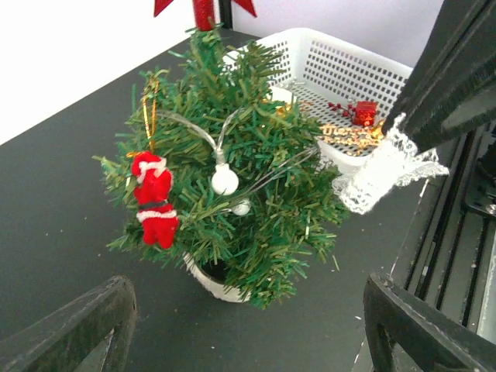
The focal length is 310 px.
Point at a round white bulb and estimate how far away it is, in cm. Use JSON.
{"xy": [225, 180], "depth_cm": 16.9}
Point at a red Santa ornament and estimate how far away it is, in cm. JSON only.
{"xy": [157, 216], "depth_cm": 17.2}
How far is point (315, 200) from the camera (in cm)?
20.5
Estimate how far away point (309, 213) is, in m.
0.20
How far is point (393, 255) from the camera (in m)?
0.40
